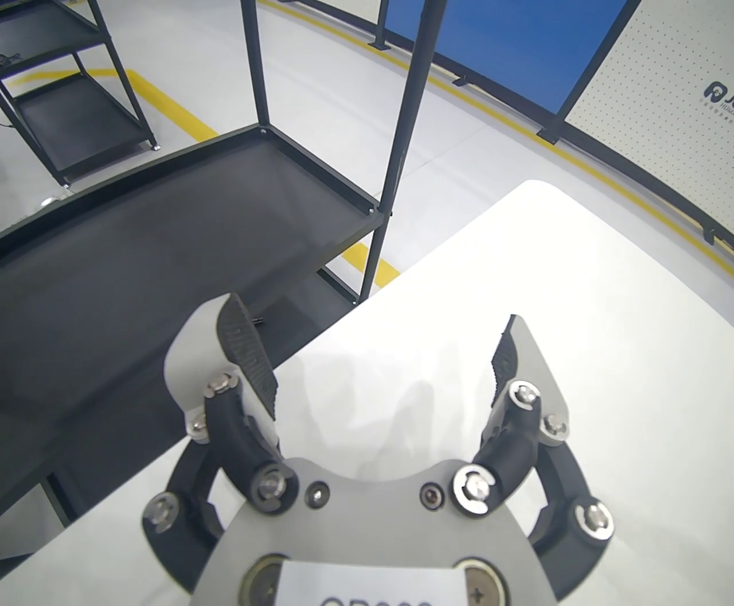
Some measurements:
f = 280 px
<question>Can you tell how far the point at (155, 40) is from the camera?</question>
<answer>~138.9 centimeters</answer>
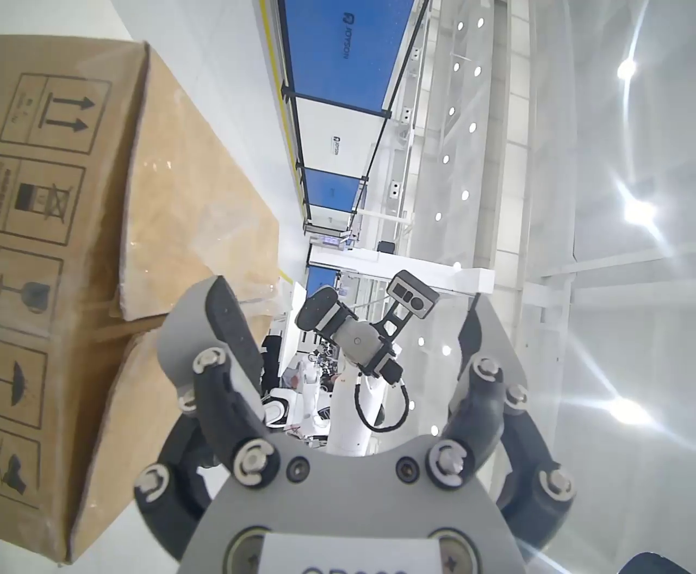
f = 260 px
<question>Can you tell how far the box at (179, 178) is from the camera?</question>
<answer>~12.8 centimeters</answer>
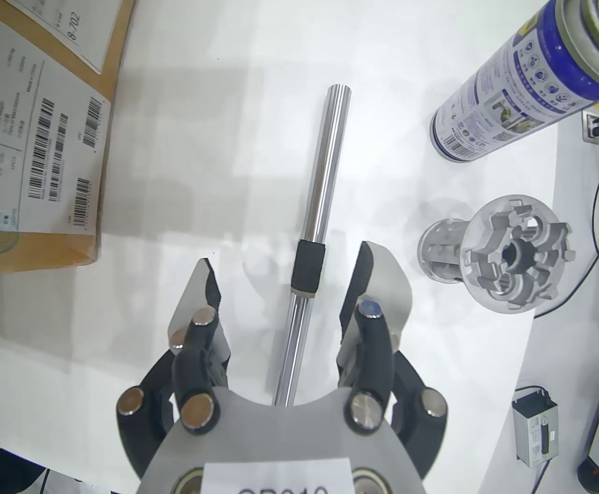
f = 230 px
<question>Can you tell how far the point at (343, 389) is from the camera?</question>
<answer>~6.8 centimeters</answer>
